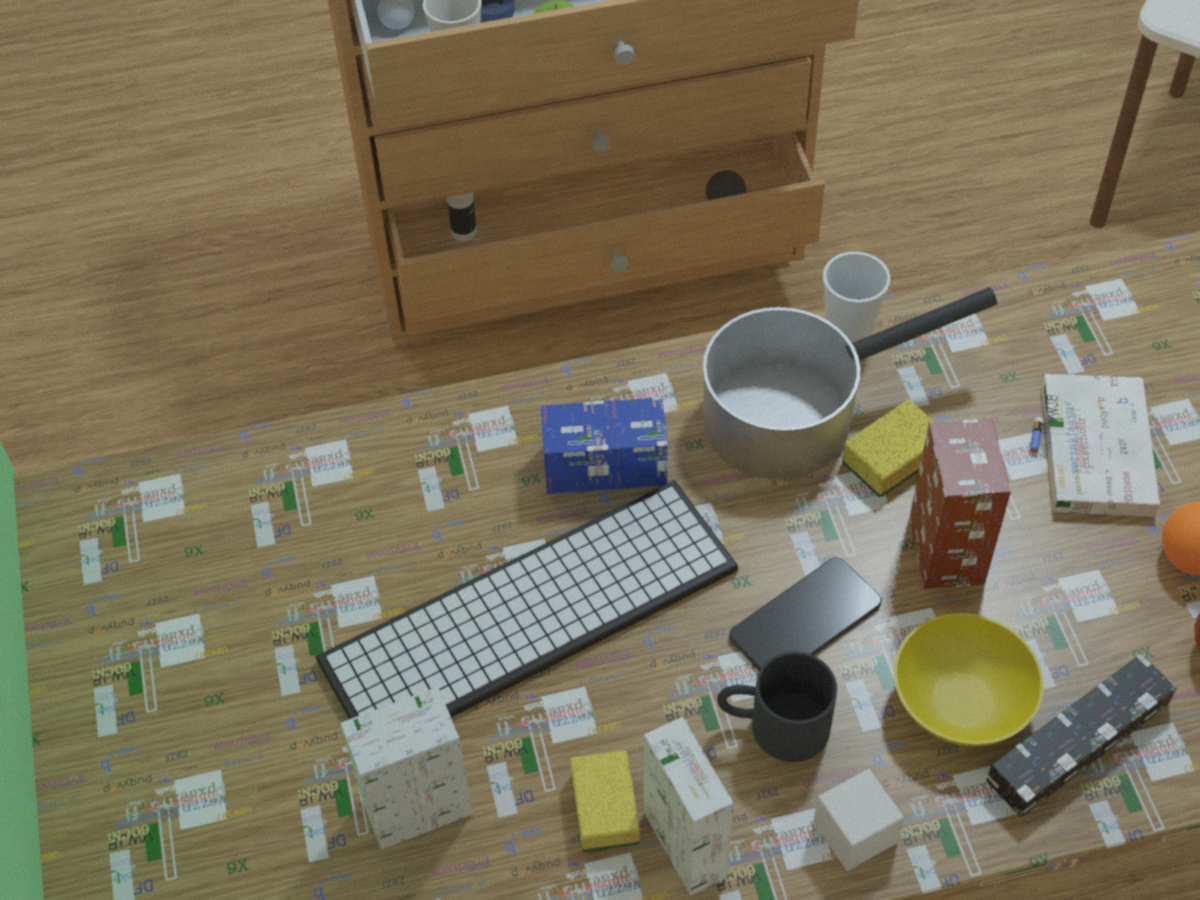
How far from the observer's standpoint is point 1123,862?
254.6cm

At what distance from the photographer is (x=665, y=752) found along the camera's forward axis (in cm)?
165.7

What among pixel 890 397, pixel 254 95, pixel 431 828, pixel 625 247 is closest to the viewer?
pixel 431 828

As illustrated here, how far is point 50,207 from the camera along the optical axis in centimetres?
332.2

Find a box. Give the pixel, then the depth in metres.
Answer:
[1099, 445], 2.021 metres

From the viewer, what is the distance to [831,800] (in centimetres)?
174.2

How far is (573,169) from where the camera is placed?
2.885 m

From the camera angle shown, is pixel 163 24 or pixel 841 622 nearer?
pixel 841 622

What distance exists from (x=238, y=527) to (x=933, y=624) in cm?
75.2

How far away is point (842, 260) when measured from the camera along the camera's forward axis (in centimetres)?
210.2

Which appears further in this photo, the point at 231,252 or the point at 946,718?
the point at 231,252

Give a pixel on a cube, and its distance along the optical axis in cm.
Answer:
[858,819], 173.0 cm

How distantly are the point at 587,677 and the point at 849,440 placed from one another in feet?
1.297

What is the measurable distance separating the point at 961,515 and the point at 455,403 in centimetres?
60.2

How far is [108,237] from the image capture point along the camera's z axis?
327.6cm

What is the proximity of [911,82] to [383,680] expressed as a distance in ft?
6.594

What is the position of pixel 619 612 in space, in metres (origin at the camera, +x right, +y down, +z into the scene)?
(0.020, 0.169, 1.917)

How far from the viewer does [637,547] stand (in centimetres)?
196.4

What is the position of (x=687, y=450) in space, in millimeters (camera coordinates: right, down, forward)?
(98, 1, 2059)
